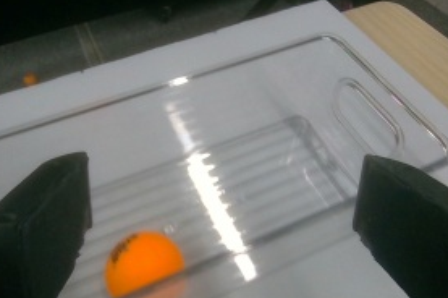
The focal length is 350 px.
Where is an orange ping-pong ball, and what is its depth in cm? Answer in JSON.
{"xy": [146, 258], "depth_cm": 16.6}
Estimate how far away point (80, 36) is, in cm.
132.6
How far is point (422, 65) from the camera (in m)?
0.32
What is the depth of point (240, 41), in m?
0.32
